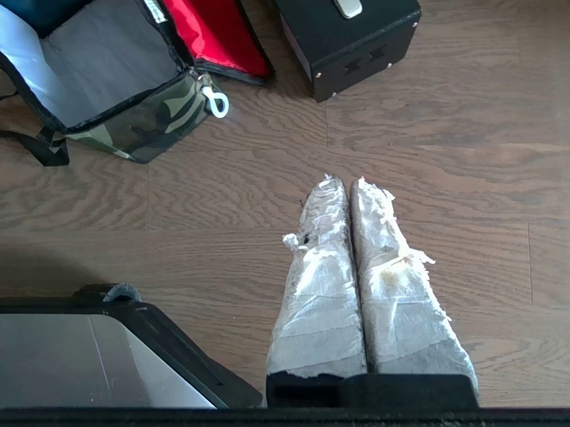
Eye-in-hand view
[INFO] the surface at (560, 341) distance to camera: 0.565 metres
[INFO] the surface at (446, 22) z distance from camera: 0.626 metres
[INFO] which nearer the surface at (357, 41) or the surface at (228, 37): The surface at (357, 41)
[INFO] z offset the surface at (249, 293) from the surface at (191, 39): 0.098 metres
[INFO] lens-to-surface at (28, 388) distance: 0.415 metres
